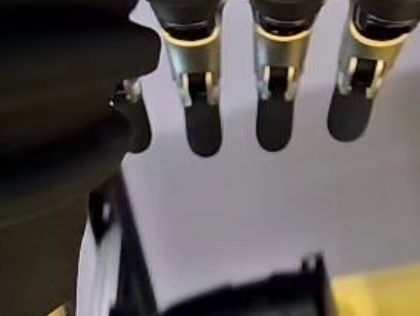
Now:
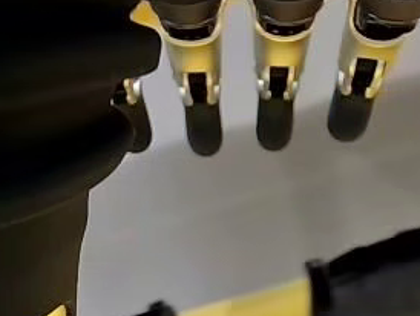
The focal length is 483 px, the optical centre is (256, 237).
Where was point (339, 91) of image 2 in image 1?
on the gripper
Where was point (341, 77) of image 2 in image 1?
on the gripper
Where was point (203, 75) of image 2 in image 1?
on the gripper
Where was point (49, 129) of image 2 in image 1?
on the gripper
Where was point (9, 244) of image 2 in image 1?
on the gripper
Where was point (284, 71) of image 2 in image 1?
on the gripper
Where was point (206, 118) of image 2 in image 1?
on the gripper
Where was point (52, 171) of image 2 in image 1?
on the gripper
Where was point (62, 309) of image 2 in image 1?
on the gripper
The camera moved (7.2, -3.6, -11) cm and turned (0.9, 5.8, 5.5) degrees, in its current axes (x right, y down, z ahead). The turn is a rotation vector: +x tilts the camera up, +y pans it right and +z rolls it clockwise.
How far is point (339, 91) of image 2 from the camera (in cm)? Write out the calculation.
Same point in image 1: it moves with the camera, so can't triangulate
Estimated depth ≈ 16.0 cm
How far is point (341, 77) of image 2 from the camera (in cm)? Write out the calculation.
Same point in image 1: it moves with the camera, so can't triangulate
Estimated depth ≈ 15.6 cm
